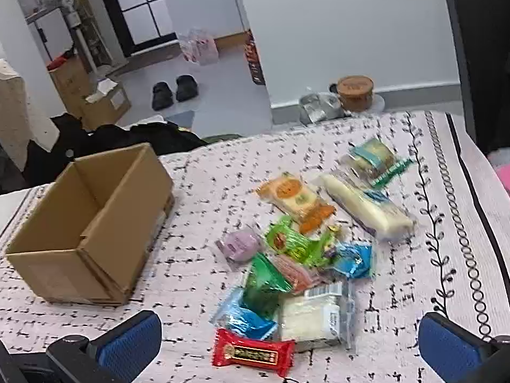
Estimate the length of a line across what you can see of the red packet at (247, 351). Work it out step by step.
Real span ≈ 7.0 cm
Opposite edges: (214, 346), (292, 359)
Span in pixels = √((292 − 214)² + (359 − 346)²) = 79 px
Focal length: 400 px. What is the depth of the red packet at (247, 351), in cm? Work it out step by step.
Depth = focal length × real span ÷ span in pixels = 400 × 7.0 ÷ 79 = 35.4 cm
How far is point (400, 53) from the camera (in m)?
1.40
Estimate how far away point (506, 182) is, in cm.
37.3
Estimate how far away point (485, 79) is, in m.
0.40
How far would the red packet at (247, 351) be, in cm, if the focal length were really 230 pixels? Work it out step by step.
Depth = focal length × real span ÷ span in pixels = 230 × 7.0 ÷ 79 = 20.4 cm
